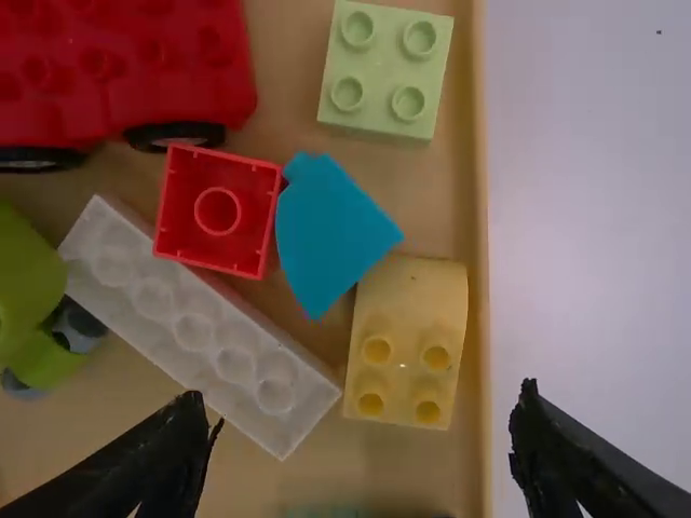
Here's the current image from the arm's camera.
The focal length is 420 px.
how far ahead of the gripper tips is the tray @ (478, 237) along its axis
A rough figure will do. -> The tray @ (478, 237): 5 centimetres.
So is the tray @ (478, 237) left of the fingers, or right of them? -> I'd say right.
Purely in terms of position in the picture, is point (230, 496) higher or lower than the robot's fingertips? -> Point (230, 496) is lower in the picture.
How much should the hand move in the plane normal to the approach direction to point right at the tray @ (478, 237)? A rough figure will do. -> It's 4 centimetres right and 2 centimetres up in the gripper's frame.
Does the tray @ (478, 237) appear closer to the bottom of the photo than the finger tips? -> No.
